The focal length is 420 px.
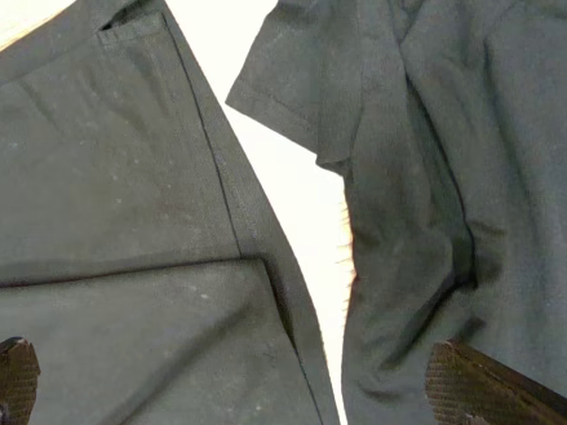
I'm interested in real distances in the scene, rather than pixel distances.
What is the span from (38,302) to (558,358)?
1.141 feet

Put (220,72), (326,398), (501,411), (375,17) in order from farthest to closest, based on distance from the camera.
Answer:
(326,398) > (220,72) > (375,17) > (501,411)

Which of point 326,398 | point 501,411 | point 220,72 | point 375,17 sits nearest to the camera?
point 501,411

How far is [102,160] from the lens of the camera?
0.276 m

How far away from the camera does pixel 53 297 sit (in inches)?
11.71

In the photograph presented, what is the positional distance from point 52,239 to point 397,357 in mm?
251

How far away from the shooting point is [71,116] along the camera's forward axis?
27.3cm

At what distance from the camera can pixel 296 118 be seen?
0.255 m

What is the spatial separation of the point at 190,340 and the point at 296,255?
0.098 m

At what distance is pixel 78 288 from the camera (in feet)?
0.965

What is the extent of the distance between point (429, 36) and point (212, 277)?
0.632 feet

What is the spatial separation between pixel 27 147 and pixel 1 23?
0.087 m

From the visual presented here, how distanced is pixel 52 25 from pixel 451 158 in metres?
0.265

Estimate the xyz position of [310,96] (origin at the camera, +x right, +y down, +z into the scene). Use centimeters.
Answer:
(1.5, -6.9, 25.1)

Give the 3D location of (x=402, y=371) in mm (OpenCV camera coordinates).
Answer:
(72, 98, 271)

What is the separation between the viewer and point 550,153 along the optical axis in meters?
0.243

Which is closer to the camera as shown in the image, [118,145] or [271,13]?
[271,13]

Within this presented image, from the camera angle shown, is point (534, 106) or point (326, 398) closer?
point (534, 106)

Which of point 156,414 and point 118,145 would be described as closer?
point 118,145

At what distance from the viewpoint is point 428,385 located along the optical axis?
10.1 cm

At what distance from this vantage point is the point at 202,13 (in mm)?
250

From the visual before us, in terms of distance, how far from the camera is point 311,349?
11.16 inches

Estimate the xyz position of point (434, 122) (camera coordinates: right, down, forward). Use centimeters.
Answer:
(8.1, -4.9, 23.8)
